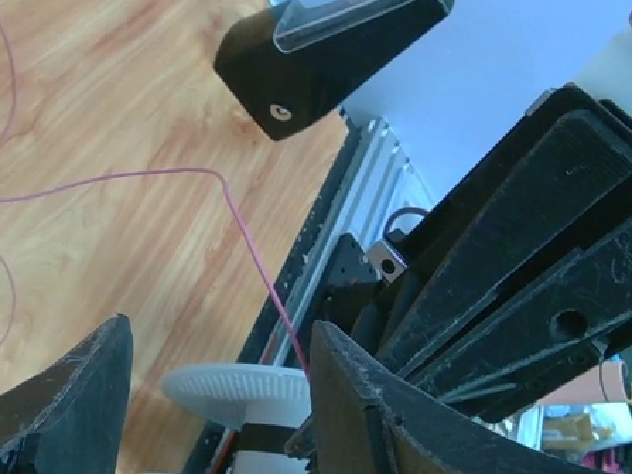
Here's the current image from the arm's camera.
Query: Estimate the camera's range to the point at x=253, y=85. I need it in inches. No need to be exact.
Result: 22 inches.
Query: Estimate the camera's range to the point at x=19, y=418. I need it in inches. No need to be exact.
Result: 3 inches.
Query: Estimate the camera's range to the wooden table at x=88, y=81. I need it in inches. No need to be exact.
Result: 17 inches.
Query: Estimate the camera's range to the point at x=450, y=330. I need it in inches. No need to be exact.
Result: 7 inches.
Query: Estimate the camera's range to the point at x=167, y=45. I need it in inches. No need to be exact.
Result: 21 inches.
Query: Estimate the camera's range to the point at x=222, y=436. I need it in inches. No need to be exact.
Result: 19 inches.
